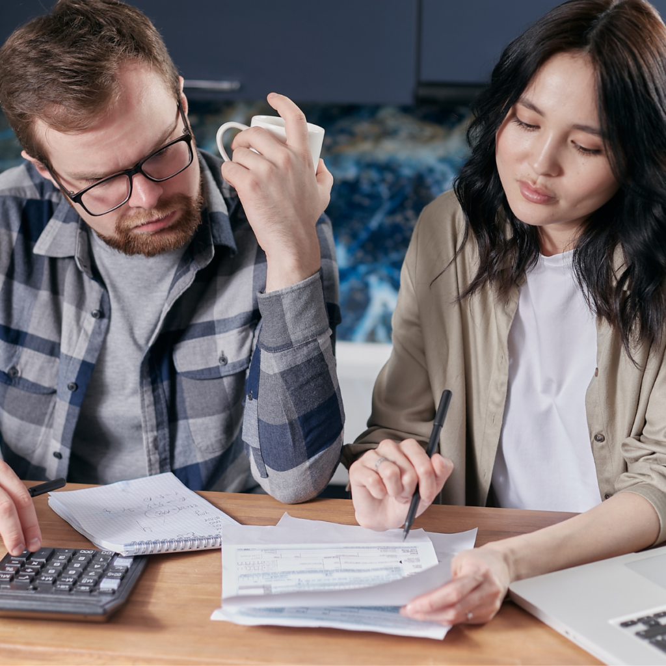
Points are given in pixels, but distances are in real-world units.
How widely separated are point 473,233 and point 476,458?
0.41 m

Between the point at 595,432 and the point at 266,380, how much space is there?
55cm

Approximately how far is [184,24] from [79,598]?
181 centimetres

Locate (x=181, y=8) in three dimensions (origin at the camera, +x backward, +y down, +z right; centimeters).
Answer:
(-193, -102, -47)

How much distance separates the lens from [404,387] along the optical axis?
1.11 m

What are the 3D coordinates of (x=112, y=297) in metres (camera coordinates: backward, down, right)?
(-1.19, -0.07, -0.43)

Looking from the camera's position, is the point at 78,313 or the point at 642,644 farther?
the point at 78,313

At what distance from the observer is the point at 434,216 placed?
1.17 meters

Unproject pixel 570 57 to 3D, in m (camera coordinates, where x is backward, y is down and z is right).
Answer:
(-0.86, -0.38, 0.33)

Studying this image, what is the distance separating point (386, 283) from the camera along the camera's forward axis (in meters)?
2.56

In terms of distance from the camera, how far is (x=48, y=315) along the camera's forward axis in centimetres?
119

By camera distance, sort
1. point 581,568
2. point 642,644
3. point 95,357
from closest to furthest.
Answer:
1. point 642,644
2. point 581,568
3. point 95,357

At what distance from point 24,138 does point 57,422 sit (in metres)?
0.52

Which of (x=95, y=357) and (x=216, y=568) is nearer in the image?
(x=216, y=568)

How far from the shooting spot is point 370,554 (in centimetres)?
74

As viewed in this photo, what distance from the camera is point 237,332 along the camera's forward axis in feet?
3.79

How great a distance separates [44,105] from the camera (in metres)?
0.99

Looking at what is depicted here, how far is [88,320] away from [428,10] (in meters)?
1.44

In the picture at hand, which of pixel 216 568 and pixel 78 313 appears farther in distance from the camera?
pixel 78 313

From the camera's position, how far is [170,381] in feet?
3.88

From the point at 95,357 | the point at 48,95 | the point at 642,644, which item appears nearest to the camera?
the point at 642,644

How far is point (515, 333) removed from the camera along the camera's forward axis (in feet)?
3.63

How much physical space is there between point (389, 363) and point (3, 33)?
69.2 inches
